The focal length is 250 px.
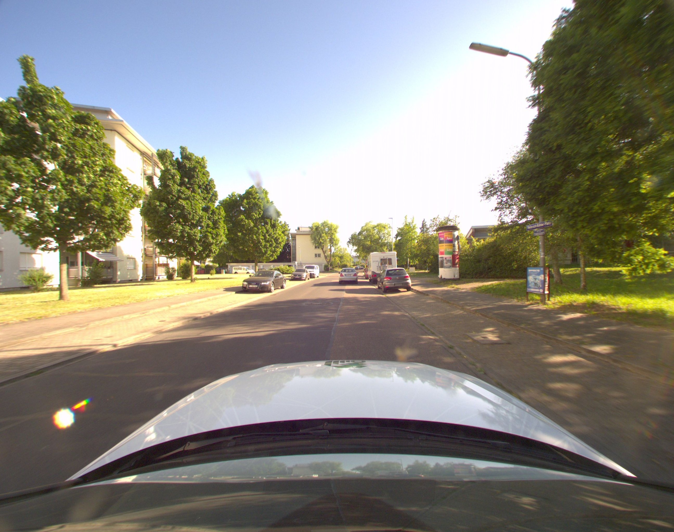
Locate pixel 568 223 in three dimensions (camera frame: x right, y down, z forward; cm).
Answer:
(553, -100, 615)

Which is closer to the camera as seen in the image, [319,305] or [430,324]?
[430,324]

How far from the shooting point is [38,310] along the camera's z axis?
8245mm

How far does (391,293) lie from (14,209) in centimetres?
1616

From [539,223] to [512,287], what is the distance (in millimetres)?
5137

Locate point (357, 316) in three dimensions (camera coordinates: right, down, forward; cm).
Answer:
(48, 161, 793)

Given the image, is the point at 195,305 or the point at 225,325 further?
the point at 195,305

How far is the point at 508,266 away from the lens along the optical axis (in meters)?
19.4

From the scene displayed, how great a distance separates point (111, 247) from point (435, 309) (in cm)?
1435

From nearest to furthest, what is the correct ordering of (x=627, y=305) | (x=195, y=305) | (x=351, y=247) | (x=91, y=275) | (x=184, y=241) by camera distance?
(x=627, y=305) → (x=195, y=305) → (x=184, y=241) → (x=91, y=275) → (x=351, y=247)

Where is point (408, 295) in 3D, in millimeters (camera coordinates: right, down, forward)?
(3589, 1641, 13553)

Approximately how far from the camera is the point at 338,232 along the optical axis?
78.3 meters

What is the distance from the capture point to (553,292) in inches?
394

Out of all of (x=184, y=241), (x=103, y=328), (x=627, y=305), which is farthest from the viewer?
(x=184, y=241)

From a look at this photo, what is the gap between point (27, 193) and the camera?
28.8 feet

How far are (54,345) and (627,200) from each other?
40.0 feet

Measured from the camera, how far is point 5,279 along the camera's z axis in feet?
61.4

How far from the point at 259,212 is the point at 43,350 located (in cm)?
2595

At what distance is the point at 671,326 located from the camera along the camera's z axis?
5.03 m

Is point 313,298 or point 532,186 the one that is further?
point 313,298

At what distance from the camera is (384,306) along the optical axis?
32.4ft

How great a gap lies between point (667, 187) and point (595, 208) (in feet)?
7.90

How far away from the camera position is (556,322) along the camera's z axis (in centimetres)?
592
